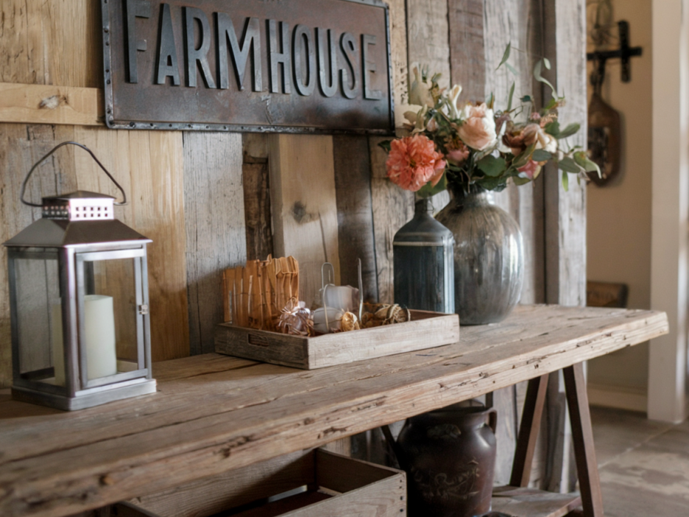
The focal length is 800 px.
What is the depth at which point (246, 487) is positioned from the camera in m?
1.61

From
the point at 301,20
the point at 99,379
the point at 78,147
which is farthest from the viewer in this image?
the point at 301,20

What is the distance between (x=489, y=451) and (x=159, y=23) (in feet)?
3.76

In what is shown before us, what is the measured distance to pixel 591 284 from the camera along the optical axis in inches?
168

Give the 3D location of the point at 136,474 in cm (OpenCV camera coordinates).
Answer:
(-24, 25, 96)

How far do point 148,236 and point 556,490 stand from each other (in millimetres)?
1581

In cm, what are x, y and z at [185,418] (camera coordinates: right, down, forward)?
(-22, 22, 113)

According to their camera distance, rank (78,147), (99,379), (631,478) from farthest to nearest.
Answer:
1. (631,478)
2. (78,147)
3. (99,379)

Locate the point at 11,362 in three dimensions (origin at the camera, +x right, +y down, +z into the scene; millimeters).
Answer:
(-555, 174, 1377)

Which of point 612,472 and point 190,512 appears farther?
point 612,472

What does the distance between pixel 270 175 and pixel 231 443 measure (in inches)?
31.9

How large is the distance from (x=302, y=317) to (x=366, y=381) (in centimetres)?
24

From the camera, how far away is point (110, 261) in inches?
49.1

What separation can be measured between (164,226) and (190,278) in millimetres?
120

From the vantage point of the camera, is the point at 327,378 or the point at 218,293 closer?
the point at 327,378

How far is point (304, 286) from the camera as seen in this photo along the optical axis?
1822 mm

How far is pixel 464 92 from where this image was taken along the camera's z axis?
2177mm

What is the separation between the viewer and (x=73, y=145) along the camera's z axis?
4.78 feet

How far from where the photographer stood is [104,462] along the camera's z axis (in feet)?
3.11

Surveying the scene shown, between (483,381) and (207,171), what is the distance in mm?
687

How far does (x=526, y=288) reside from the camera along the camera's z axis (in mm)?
2416

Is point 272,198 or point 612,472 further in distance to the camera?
point 612,472

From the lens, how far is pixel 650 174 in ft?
13.6
